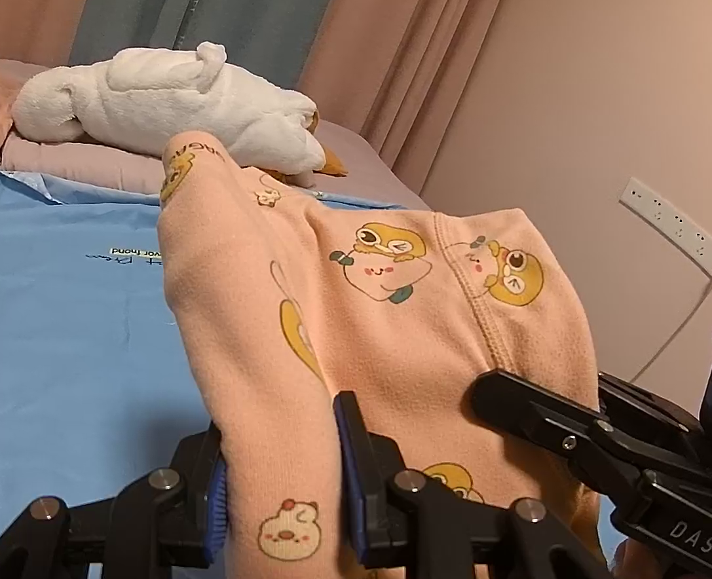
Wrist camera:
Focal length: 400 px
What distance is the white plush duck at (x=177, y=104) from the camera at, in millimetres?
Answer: 528 millimetres
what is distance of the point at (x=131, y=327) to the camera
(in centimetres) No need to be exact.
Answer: 38 centimetres
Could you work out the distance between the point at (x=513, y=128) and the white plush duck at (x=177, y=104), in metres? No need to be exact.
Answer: 1.14 metres
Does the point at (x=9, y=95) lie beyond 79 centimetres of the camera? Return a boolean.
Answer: False
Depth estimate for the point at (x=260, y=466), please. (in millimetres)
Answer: 88 millimetres
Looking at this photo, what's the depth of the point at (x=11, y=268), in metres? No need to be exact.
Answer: 0.34 metres
